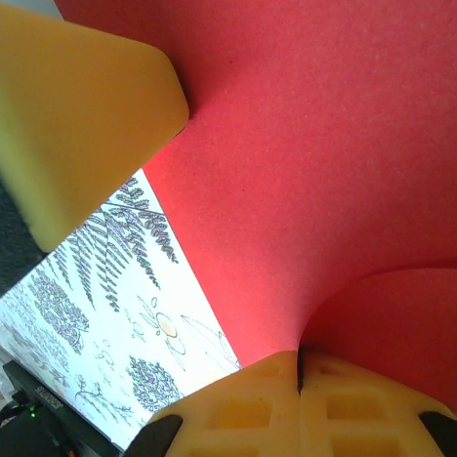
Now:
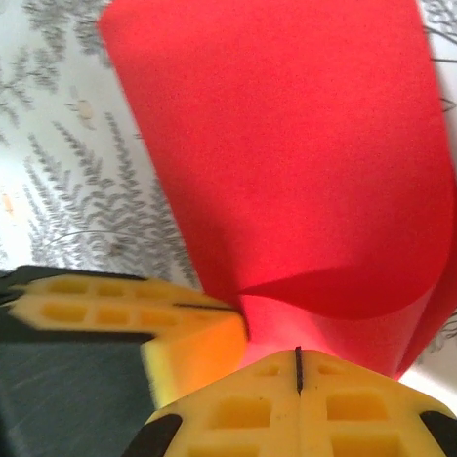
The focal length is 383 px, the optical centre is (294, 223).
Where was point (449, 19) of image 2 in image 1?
out of view
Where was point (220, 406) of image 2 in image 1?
on the gripper
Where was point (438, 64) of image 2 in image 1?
out of view
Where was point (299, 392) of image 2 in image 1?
on the gripper
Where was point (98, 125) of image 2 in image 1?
hidden
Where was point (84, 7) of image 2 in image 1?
out of view
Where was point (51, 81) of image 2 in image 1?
out of view
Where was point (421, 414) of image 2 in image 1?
on the gripper
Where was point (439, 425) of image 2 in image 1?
on the gripper
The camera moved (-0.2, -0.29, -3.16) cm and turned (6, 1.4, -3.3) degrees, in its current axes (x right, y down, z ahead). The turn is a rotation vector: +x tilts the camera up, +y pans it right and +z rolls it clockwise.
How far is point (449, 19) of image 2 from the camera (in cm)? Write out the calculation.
Same point in image 1: out of view, so can't triangulate
Depth by eye ≈ 6.8 cm
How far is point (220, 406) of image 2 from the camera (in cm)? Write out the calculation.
Same point in image 1: it moves with the camera, so can't triangulate
Depth by eye ≈ 6.9 cm
